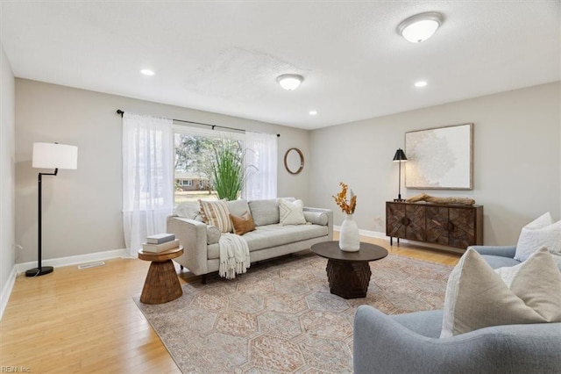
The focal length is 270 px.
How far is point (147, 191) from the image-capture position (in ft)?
13.6

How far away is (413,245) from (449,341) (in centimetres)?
435

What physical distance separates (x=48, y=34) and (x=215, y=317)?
2.80m

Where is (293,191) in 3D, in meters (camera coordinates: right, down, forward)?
(0.30, 0.11, 6.31)

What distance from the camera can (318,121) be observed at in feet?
18.7

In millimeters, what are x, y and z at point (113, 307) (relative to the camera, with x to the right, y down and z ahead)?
(-1467, 1059, 2365)

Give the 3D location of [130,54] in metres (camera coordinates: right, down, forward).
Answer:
(-1.50, -1.31, 2.68)

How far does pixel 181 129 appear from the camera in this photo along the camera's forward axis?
4602 mm

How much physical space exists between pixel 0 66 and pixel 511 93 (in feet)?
19.3

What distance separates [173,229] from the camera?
3.24m

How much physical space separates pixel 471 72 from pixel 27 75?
521cm

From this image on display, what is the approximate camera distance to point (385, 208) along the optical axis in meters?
5.14

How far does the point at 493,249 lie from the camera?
2.33 metres

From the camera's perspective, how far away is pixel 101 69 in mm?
3039

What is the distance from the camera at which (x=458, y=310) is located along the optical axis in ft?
2.81

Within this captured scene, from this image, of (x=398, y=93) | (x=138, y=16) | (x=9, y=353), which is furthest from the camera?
(x=398, y=93)

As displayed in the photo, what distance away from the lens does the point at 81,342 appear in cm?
185

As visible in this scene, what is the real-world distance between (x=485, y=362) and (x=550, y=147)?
4.21 m

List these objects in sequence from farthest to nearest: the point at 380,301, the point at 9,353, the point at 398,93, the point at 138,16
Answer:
the point at 398,93 → the point at 380,301 → the point at 138,16 → the point at 9,353

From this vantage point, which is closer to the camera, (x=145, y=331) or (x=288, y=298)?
(x=145, y=331)

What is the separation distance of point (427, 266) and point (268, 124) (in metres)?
3.97

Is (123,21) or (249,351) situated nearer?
(249,351)

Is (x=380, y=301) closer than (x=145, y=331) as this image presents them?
No
